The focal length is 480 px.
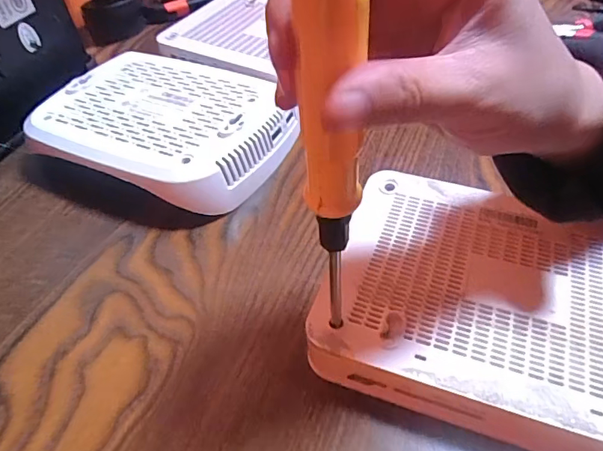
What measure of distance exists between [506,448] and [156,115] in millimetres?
283

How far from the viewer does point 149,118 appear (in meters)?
0.331

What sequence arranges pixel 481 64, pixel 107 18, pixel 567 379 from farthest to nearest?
pixel 107 18, pixel 567 379, pixel 481 64

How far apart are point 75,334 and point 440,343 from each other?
19.0cm

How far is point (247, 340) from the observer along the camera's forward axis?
258mm

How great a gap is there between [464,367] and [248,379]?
10.4 cm

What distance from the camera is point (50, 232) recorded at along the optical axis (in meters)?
0.318

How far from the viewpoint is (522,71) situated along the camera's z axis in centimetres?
13.5

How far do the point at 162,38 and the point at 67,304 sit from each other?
241 mm

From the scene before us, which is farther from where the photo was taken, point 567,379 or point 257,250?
point 257,250

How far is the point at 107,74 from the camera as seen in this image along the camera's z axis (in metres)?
0.374

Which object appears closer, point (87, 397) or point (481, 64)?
point (481, 64)

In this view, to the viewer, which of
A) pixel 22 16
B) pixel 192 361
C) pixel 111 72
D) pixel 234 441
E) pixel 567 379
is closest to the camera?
pixel 567 379

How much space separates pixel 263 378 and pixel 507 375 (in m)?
0.114

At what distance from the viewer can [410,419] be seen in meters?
0.223

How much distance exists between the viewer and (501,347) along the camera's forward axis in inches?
8.26

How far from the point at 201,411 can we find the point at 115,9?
38.7 cm

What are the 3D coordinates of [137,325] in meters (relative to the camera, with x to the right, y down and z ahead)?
(-0.086, 0.052, 0.269)

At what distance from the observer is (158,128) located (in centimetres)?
32.0

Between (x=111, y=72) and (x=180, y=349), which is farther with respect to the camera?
(x=111, y=72)

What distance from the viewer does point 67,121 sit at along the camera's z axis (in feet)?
1.092

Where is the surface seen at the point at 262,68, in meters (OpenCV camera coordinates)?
(-0.030, -0.125, 0.372)

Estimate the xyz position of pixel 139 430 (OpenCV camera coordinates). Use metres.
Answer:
(-0.072, 0.092, 0.233)
